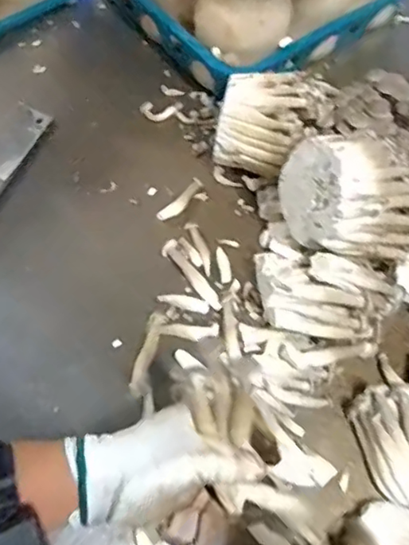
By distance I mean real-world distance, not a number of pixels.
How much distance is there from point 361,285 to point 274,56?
373 mm

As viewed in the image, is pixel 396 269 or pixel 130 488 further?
pixel 396 269

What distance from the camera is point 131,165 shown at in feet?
2.554

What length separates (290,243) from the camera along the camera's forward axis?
687mm

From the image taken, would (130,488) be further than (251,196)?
No

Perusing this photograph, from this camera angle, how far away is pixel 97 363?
64.5 centimetres

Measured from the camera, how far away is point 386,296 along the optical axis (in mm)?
672

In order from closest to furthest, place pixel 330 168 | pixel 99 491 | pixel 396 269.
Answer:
pixel 99 491 < pixel 330 168 < pixel 396 269

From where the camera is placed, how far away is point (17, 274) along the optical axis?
68.8 cm

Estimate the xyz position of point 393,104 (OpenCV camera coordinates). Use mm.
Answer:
(236, -216, 725)

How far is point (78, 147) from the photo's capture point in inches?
30.79

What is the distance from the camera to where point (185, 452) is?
425 millimetres

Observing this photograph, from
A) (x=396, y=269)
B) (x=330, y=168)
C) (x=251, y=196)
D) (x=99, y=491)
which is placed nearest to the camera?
(x=99, y=491)

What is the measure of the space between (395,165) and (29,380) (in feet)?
1.515

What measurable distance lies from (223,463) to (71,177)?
468 mm

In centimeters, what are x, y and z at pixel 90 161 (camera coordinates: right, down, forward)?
(-16.4, -16.0, 77.5)

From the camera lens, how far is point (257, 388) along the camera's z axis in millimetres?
649

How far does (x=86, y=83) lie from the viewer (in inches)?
33.05

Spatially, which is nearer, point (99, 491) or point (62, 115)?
point (99, 491)

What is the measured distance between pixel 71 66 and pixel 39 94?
82 mm

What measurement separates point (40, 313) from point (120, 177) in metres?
0.221

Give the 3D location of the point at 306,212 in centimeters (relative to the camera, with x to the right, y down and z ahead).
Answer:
(11.0, -7.1, 64.4)

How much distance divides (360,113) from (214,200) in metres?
0.217
